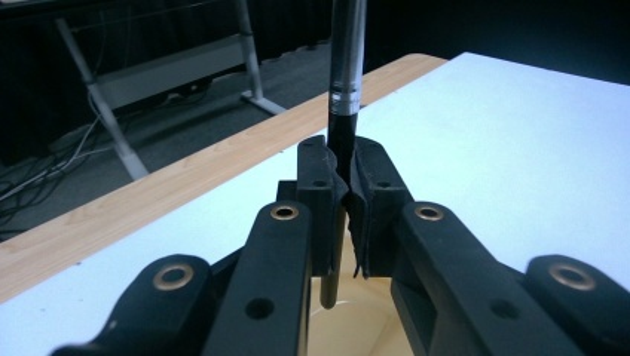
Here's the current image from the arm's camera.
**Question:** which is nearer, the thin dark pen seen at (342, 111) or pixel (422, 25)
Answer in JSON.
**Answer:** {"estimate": "thin dark pen seen at (342, 111)"}

